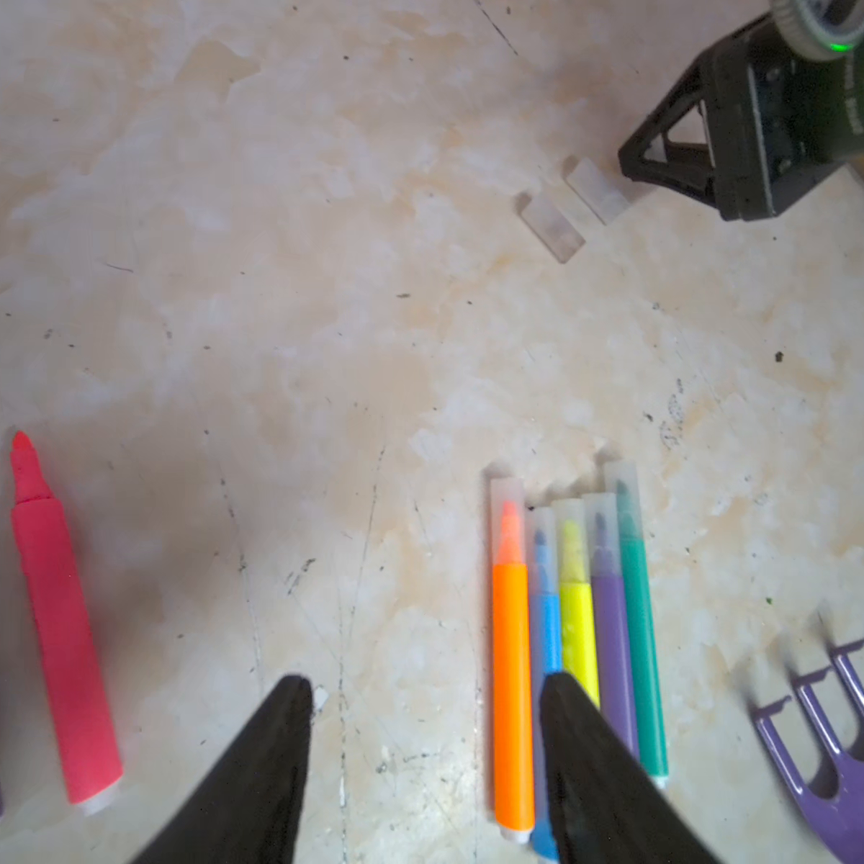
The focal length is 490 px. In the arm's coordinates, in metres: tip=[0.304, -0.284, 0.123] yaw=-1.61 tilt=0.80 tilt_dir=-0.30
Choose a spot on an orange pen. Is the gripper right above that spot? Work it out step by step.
Orange pen: pixel (513, 793)
Spot straight below the gripper: (353, 642)
Gap right in the picture ≈ 0.062 m
Gap up in the picture ≈ -0.052 m
Picture right, in the arm's axes = (cos(yaw), sin(yaw)) = (cos(-1.61), sin(-1.61)) = (-0.039, -0.999)
Picture up, in the arm's axes = (-sin(yaw), cos(yaw)) = (0.999, -0.039)
Move = gap right × picture right + gap up × picture up = 0.062 × (-0.039, -0.999) + (-0.052) × (0.999, -0.039) = (-0.054, -0.060) m
Goal = tip + move = (0.304, -0.284) + (-0.054, -0.060) = (0.250, -0.344) m
Distance to move = √((-0.054)² + (-0.060)²) = 0.081 m
Lined up (within 0.02 m)? 0.081 ≥ 0.02, so no
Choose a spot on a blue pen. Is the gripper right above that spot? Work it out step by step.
Blue pen: pixel (542, 652)
Spot straight below the gripper: (353, 642)
Gap right in the picture ≈ 0.077 m
Gap up in the picture ≈ -0.004 m
Picture right, in the arm's axes = (cos(yaw), sin(yaw)) = (cos(-1.61), sin(-1.61)) = (-0.039, -0.999)
Picture up, in the arm's axes = (-sin(yaw), cos(yaw)) = (0.999, -0.039)
Move = gap right × picture right + gap up × picture up = 0.077 × (-0.039, -0.999) + (-0.004) × (0.999, -0.039) = (-0.007, -0.077) m
Goal = tip + move = (0.304, -0.284) + (-0.007, -0.077) = (0.297, -0.361) m
Distance to move = √((-0.007)² + (-0.077)²) = 0.077 m
Lined up (within 0.02 m)? 0.077 ≥ 0.02, so no
